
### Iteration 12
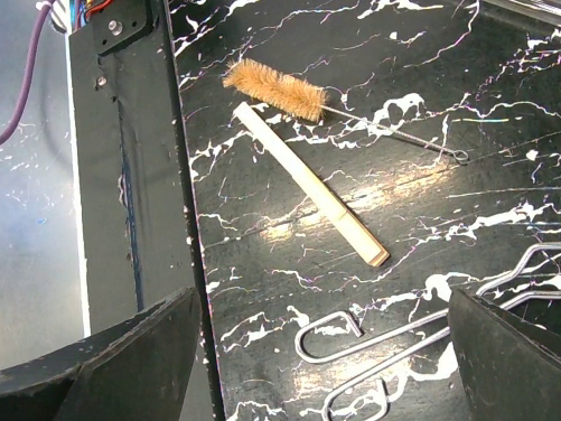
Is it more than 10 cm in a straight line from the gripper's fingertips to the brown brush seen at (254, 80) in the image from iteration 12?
Yep


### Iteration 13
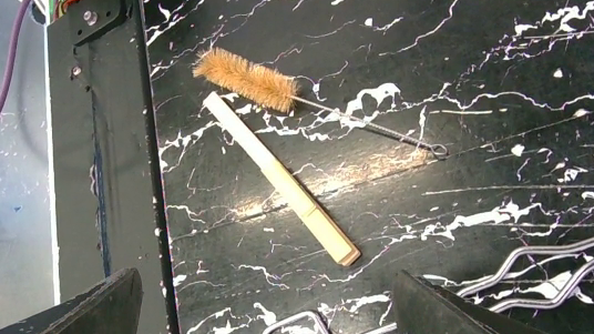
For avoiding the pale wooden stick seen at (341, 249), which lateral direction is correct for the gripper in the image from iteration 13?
Left

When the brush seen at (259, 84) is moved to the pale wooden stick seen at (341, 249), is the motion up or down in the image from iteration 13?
Down

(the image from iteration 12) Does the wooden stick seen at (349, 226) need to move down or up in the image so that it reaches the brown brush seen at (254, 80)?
Up

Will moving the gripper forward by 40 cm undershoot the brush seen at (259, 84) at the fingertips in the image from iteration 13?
Nope

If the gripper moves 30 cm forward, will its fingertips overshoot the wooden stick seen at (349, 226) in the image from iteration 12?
Yep

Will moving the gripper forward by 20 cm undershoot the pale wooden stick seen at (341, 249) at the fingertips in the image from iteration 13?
Nope

